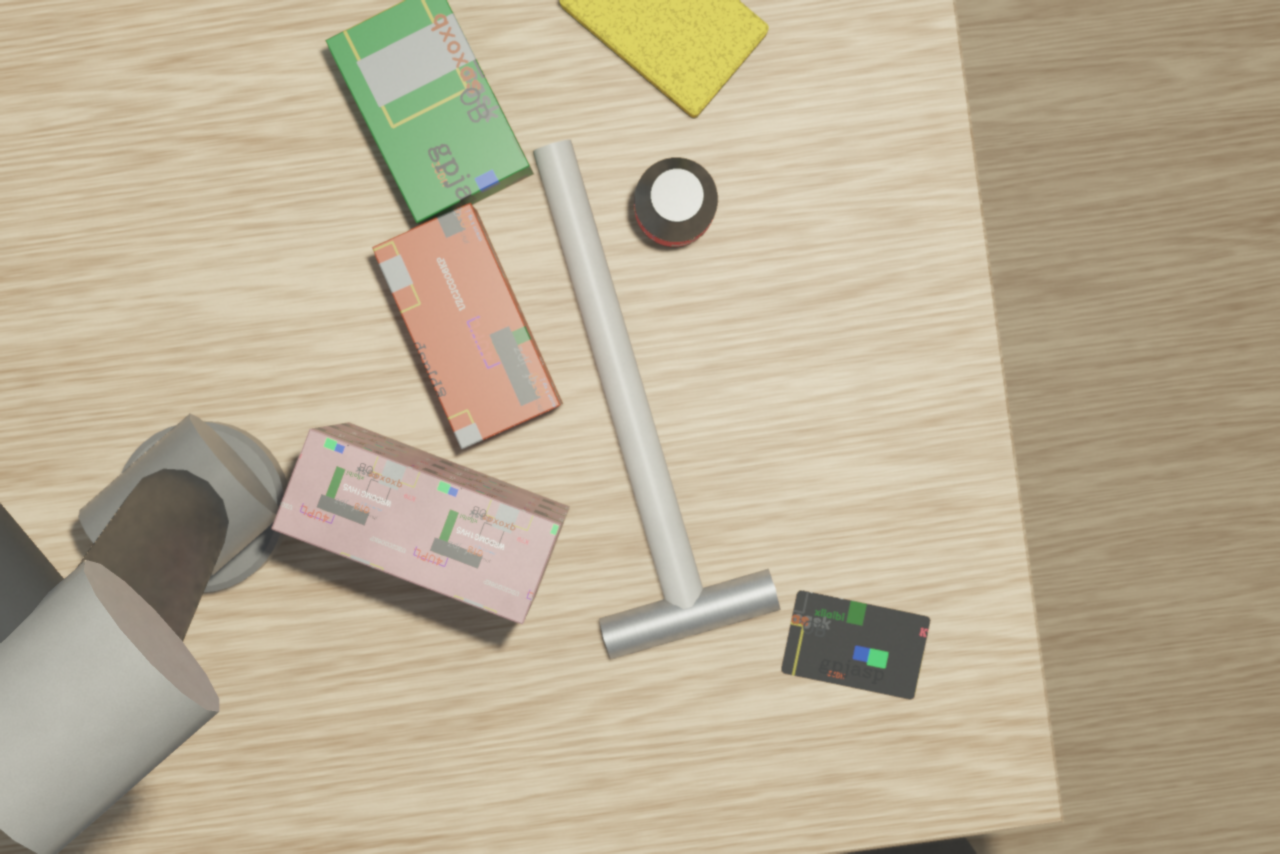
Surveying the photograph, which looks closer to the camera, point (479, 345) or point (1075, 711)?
point (479, 345)

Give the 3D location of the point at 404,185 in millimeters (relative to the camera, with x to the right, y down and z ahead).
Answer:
(-141, -145, 1652)

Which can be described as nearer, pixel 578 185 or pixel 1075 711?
pixel 578 185

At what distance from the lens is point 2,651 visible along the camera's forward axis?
107.7 cm

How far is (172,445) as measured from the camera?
1599 mm

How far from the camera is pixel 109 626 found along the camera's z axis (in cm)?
106.0

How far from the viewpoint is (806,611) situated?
1.727 metres

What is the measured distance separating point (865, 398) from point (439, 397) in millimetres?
271

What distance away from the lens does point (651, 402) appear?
1.726 m

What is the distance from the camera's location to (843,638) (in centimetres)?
172.8

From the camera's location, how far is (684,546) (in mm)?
1705

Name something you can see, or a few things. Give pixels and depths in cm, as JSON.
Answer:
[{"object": "box", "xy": [467, 325], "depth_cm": 165.2}]

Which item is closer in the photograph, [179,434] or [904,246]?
[179,434]

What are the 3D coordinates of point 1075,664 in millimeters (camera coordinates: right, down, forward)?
(402, 219, 2546)

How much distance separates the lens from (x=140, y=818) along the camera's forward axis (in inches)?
68.14

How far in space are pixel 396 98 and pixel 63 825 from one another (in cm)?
67.6

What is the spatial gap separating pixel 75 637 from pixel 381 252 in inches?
24.40

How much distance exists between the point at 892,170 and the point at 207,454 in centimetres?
46.4
